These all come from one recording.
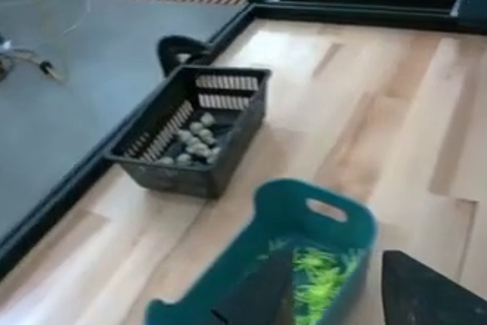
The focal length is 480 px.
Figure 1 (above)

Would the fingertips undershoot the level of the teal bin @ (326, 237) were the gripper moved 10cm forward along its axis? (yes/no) yes
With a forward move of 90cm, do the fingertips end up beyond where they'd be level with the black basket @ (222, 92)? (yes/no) yes
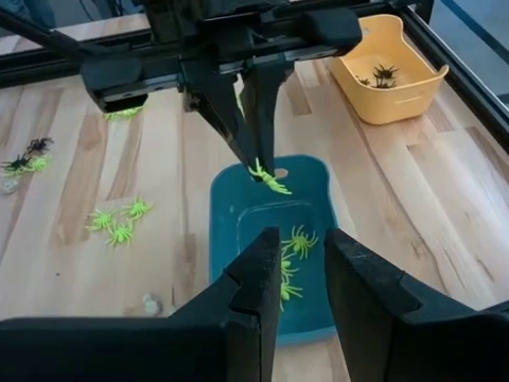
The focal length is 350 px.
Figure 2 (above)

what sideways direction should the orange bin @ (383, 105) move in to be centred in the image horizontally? left
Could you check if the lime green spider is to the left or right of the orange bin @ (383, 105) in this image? left
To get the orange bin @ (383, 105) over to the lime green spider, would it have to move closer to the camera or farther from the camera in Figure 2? closer
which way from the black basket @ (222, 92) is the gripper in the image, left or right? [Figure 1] right
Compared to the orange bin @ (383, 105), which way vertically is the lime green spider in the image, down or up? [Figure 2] down
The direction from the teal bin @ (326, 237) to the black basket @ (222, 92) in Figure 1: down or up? up
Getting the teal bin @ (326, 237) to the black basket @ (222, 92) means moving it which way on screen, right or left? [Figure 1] left
